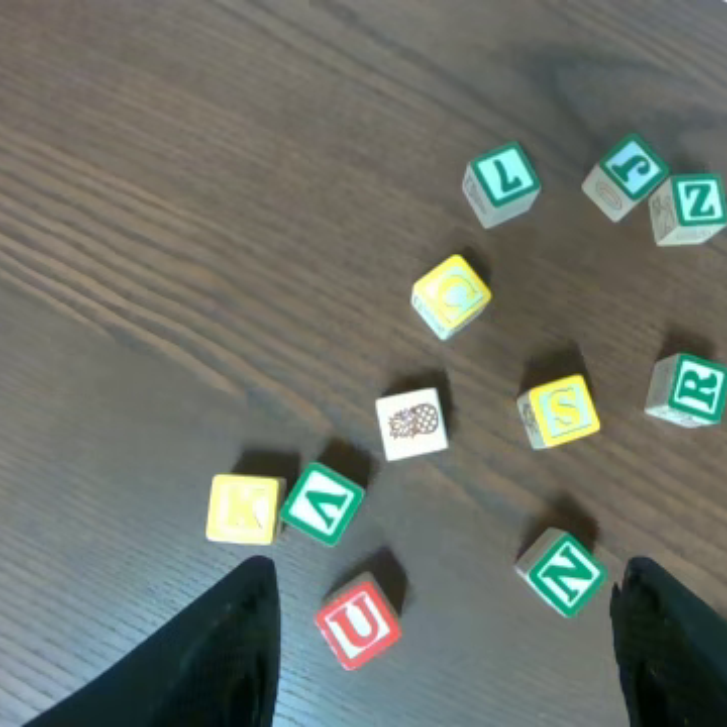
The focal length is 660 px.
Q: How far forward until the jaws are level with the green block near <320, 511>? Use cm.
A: 17.5 centimeters
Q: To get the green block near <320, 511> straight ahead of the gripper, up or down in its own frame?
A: down
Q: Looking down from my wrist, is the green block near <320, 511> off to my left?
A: yes
